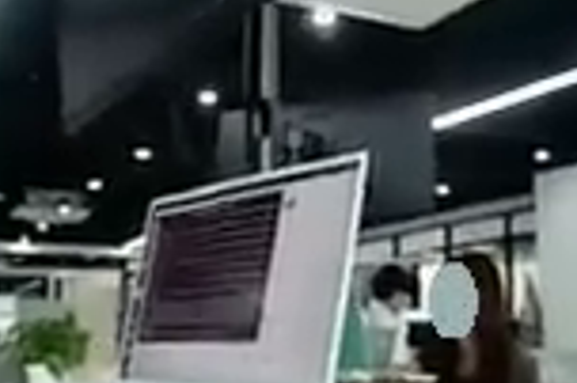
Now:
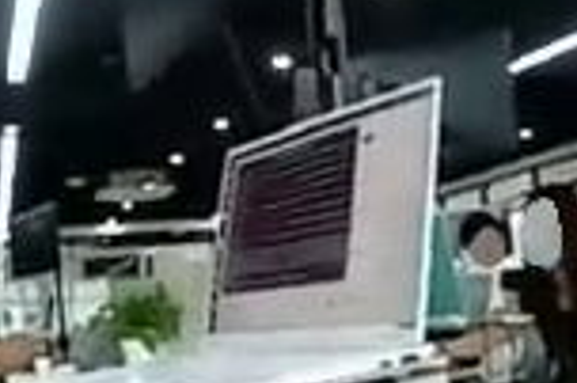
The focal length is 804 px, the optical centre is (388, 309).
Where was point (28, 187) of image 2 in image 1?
out of view
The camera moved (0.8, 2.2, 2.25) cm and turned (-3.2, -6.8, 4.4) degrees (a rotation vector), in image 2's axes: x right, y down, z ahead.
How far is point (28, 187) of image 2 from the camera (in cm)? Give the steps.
In image 1: out of view, so can't triangulate
Estimated depth ≈ 589.2 cm
